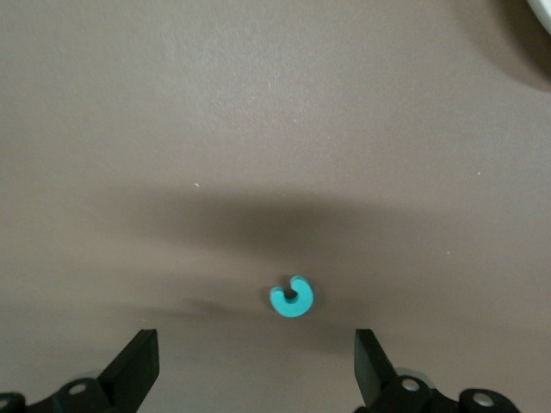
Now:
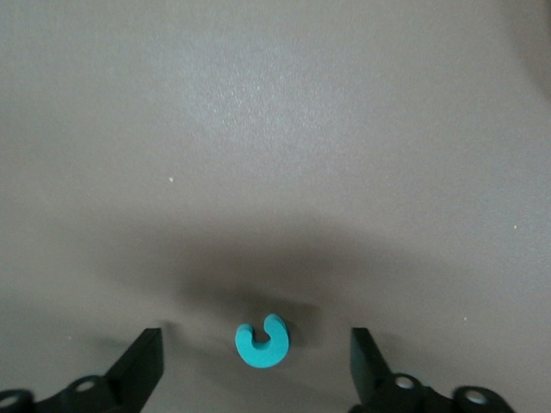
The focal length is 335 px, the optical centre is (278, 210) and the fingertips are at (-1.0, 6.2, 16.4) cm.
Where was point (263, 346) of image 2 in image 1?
[293, 300]
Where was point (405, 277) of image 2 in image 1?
[396, 228]
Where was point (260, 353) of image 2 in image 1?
[291, 306]
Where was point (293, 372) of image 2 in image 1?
[319, 316]
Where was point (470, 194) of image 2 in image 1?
[439, 153]
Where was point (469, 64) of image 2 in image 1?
[427, 49]
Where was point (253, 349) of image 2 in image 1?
[285, 304]
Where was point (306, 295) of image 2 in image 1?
[321, 255]
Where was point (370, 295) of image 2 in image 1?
[371, 247]
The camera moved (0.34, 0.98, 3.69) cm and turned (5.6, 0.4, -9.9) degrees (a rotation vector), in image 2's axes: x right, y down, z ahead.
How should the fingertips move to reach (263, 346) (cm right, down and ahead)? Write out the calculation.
Same point in image 1: (293, 300)
Lens distortion: small
Without the rotation = (293, 300) rotated by (-5.6, -0.4, 9.9) degrees = (272, 337)
Disparity in x = 272 − 263 = 9 px, too small to triangulate
Estimated depth ≈ 15.6 cm
Right of the camera = (x − centre x) × depth ÷ focal length = (263 − 278) × 15.6 ÷ 335 = -0.7 cm
Down from the camera = (y − centre y) × depth ÷ focal length = (346 − 210) × 15.6 ÷ 335 = 6.3 cm
Offset = (right, down, depth) − fingertips = (-0.7, 6.3, 15.6) − (-1.0, 6.2, 16.4) = (0.3, 0.1, -0.8) cm
Would closing now pinch that exact spot? yes
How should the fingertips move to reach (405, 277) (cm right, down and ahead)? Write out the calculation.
Same point in image 1: (396, 228)
Lens distortion: small
Without the rotation = (396, 228) rotated by (-5.6, -0.4, 9.9) degrees = (387, 281)
Disparity in x = 387 − 405 = -18 px
Pixels from centre = 387 − 278 = 109 px
Depth = (focal length × move right − pixels from centre × move ahead) ÷ disparity = (335 × 0.34 − 109 × 3.69) ÷ (-18) = (113.9 − 402.21) ÷ (-18) = -288.31 ÷ (-18) = 16.0 cm
Right of the camera = (x − centre x) × depth ÷ focal length = (405 − 278) × 16.0 ÷ 335 = 6.1 cm
Down from the camera = (y − centre y) × depth ÷ focal length = (277 − 210) × 16.0 ÷ 335 = 3.2 cm
Offset = (right, down, depth) − fingertips = (6.1, 3.2, 16.0) − (-1.0, 6.2, 16.4) = (7.1, -3.0, -0.4) cm
Would closing now pinch that exact spot? no
